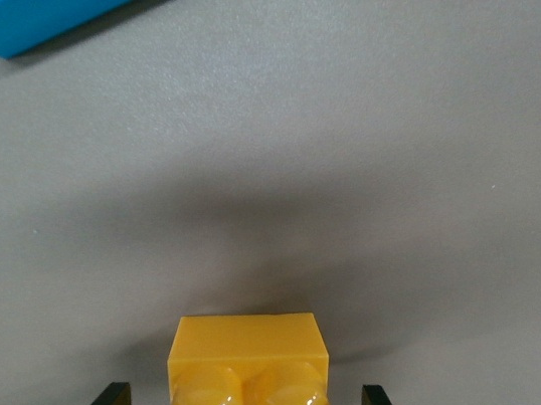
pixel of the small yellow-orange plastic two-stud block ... 247,379
